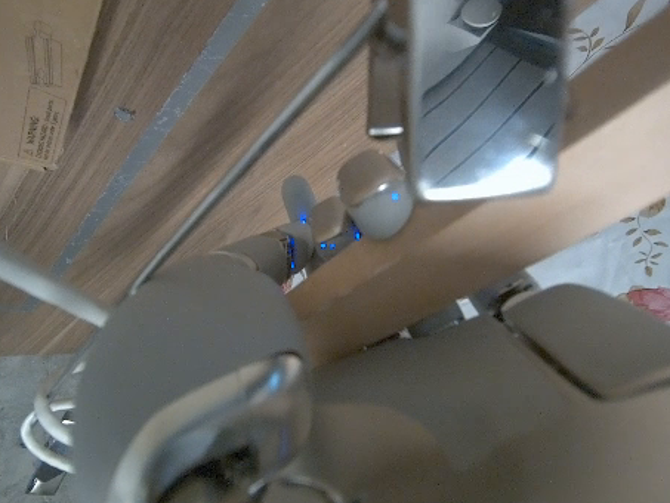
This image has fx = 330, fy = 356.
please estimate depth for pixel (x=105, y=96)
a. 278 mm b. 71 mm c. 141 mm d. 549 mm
a. 278 mm
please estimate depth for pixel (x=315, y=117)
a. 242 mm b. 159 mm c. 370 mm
c. 370 mm
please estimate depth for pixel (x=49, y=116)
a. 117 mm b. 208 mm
b. 208 mm
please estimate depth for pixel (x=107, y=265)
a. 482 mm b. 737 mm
a. 482 mm
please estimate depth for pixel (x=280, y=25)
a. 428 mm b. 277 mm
b. 277 mm
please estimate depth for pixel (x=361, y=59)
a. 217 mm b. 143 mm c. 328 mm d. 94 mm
c. 328 mm
